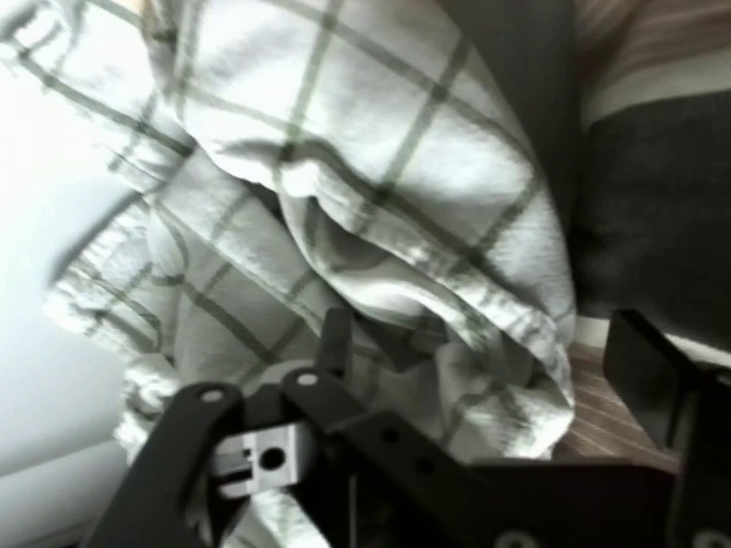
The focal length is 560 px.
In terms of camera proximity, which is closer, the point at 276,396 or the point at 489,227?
the point at 276,396

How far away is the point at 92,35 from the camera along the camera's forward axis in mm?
211

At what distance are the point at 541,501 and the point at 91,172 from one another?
0.717ft

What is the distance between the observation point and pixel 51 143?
0.748 feet

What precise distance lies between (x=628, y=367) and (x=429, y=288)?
0.190ft

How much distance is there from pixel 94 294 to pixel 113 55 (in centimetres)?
10.0

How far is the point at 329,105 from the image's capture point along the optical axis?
17.1cm

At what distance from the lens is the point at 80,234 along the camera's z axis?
24.3 cm

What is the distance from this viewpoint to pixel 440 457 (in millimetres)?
88

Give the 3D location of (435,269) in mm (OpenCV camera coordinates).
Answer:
(20, -1, 163)

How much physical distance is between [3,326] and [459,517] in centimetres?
25.3

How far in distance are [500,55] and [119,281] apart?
0.194m

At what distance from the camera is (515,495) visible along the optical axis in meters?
0.087

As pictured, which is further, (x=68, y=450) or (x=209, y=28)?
(x=68, y=450)

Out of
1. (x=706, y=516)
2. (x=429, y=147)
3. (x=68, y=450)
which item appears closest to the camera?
(x=706, y=516)

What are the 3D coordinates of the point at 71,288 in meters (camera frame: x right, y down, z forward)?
(-0.128, 0.006, 0.246)

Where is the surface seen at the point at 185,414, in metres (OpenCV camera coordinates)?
(-0.034, 0.027, 0.106)

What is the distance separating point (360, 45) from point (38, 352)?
0.209 m

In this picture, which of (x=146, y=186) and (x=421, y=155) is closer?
(x=421, y=155)

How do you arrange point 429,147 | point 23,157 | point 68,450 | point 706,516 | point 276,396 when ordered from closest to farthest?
point 706,516 → point 276,396 → point 429,147 → point 23,157 → point 68,450

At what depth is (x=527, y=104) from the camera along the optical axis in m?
0.250

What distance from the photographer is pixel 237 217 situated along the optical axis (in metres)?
0.214

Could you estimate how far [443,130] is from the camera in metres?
0.163
